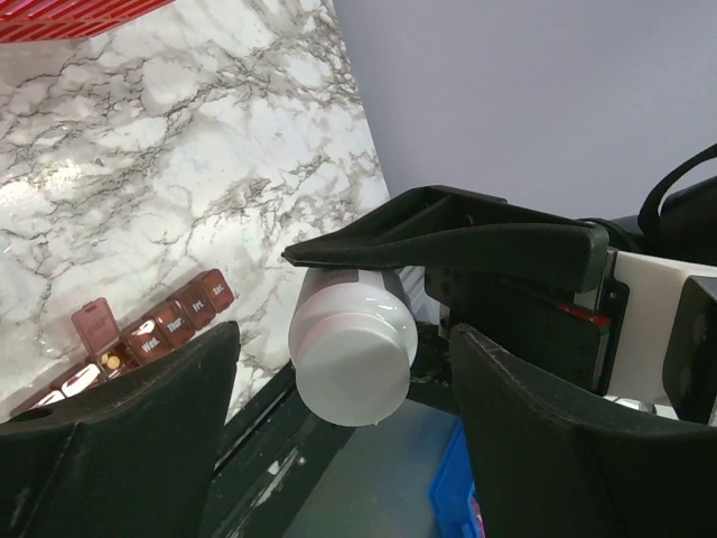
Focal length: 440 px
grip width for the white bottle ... 1.9 inches
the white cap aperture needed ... 1.5 inches
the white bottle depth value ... 5.6 inches
